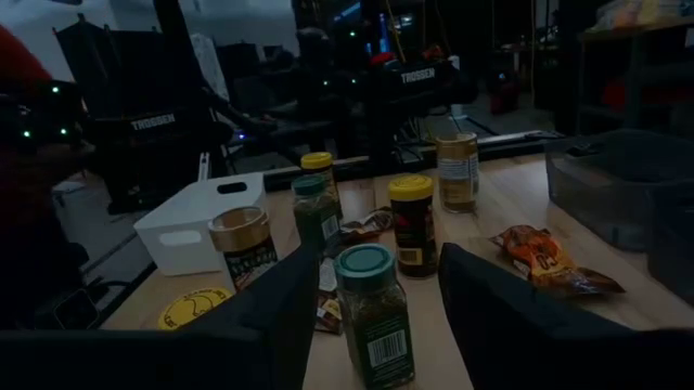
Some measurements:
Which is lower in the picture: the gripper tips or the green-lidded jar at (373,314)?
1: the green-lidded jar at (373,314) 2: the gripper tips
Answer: 1
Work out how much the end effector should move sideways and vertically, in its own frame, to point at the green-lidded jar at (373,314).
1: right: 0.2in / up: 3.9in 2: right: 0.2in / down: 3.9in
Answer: 2
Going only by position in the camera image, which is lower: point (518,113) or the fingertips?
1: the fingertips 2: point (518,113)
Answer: 1
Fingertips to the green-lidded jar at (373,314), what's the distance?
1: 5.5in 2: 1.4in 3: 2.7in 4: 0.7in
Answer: 1
